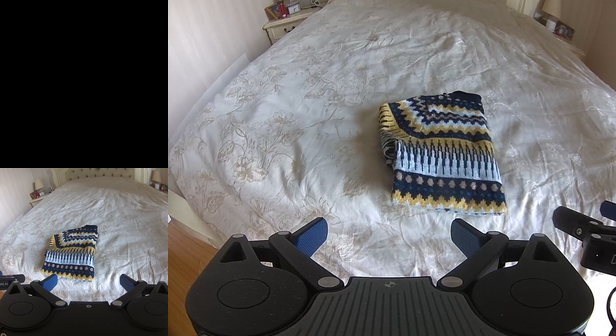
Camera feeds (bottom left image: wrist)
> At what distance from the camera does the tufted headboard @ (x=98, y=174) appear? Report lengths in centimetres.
I'd say 133.0 cm.
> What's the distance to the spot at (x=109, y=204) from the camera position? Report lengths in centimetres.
Estimated at 66.9 cm.
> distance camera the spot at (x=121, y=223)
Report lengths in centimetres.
It's roughly 49.2 cm from the lens.
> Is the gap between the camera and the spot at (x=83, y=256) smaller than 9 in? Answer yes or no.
No.
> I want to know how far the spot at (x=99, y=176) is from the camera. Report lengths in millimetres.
Approximately 1366 mm.
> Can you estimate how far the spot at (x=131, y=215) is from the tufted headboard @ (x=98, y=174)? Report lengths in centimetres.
Looks like 146.0 cm.
